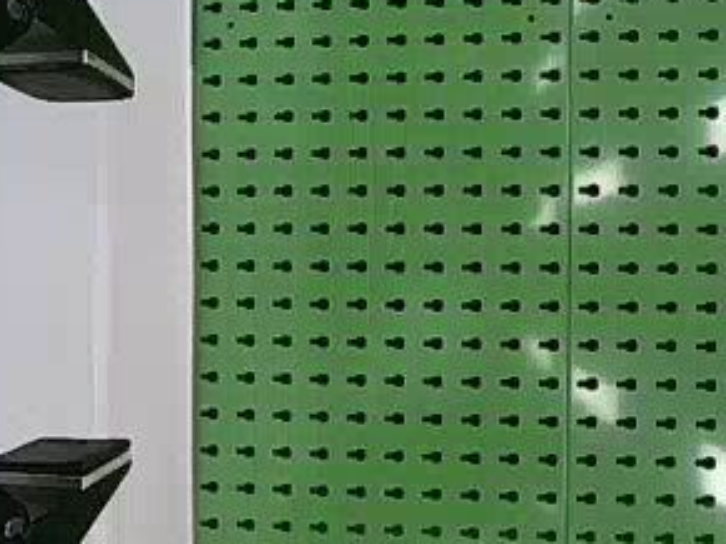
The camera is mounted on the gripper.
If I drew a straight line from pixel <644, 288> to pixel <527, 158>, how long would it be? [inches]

8.7 in.

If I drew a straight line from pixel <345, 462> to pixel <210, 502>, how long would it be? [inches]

7.5 in.

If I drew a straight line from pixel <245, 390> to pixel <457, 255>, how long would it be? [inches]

13.0 in.

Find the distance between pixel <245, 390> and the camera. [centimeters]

72.0 cm.

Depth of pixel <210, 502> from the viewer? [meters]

0.724 m.

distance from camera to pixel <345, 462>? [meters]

0.705 m.

